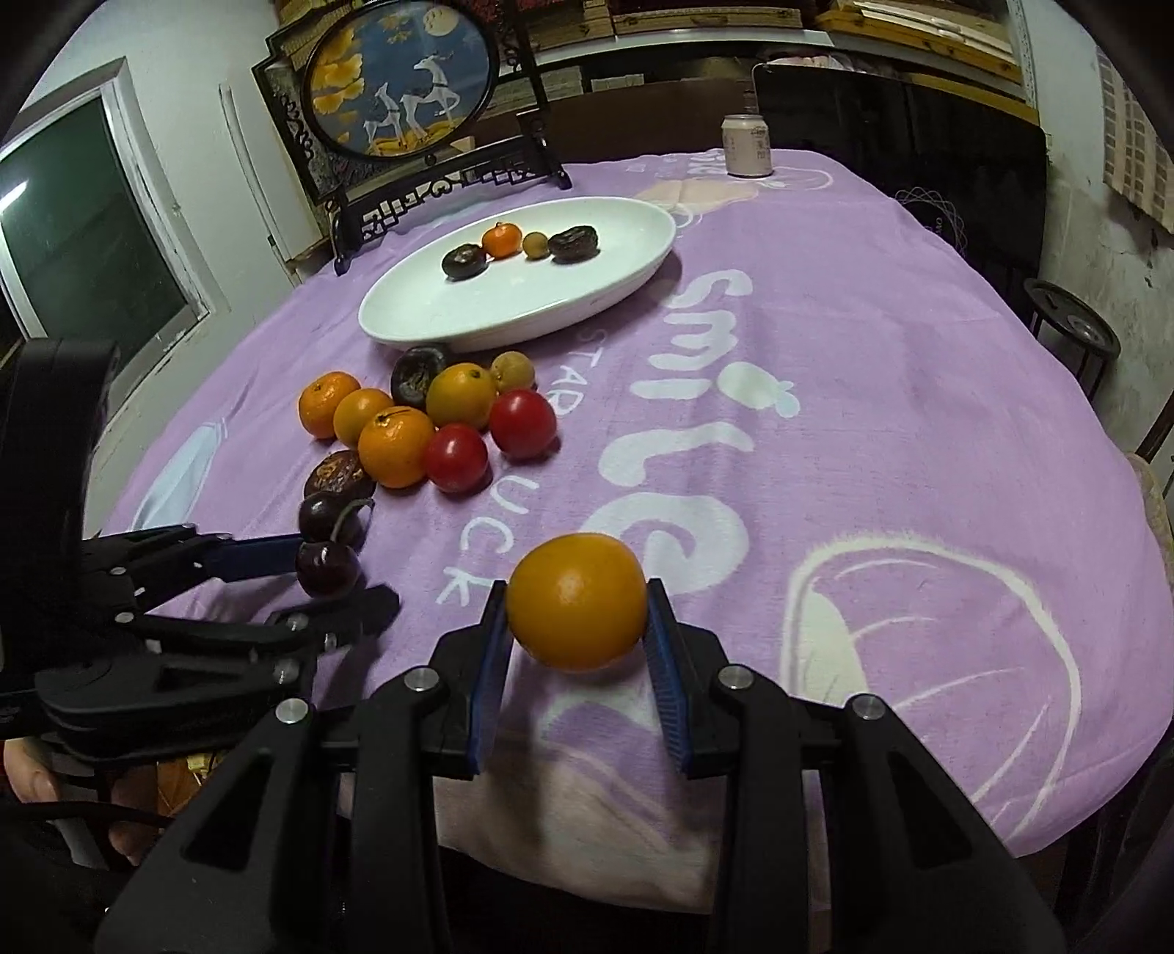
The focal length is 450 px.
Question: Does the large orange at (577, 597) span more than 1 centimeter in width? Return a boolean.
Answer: True

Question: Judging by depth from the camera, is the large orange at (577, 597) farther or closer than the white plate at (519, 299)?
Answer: Closer

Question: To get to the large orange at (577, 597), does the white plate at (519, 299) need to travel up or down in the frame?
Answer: Down

